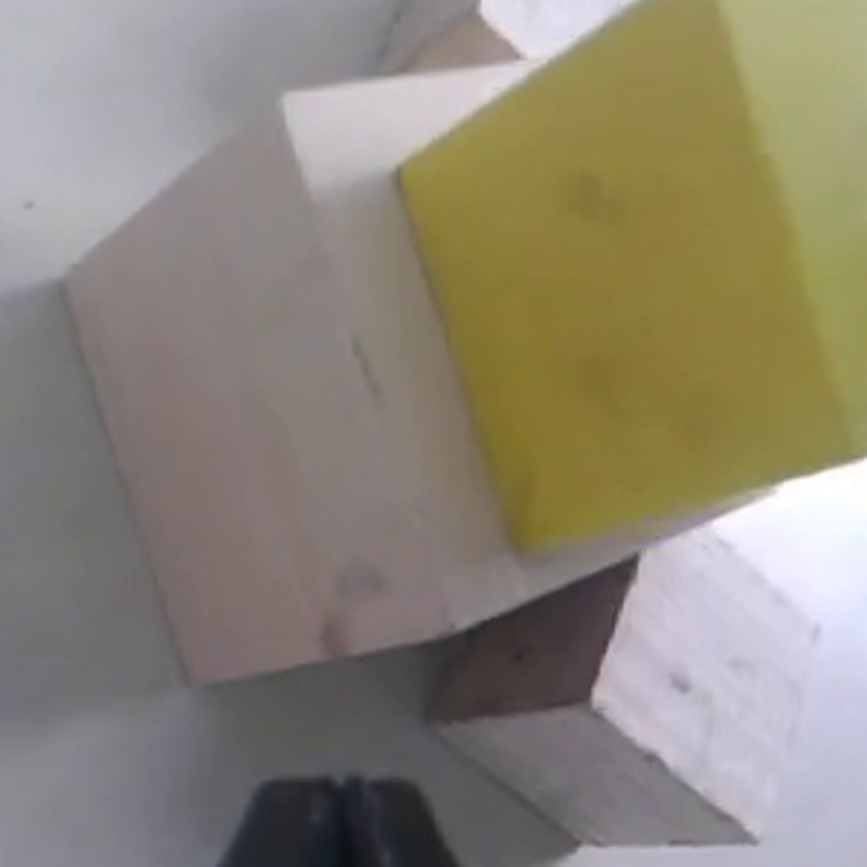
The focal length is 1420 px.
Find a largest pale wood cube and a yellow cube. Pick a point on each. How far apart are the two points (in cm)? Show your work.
Largest pale wood cube: pixel (262, 337), depth ≈ 21.1 cm
Yellow cube: pixel (752, 239), depth ≈ 16.0 cm
Offset in the image plane ≈ 5.8 cm
Depth offset = 21.1 - 16.0 = 5.1 cm
Straight-line distance = √(offset in the image plane² + depth offset²) = √(5.8² + 5.1²) = 7.7 cm
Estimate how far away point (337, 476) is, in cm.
20.6
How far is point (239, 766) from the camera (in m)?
0.266
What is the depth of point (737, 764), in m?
0.265
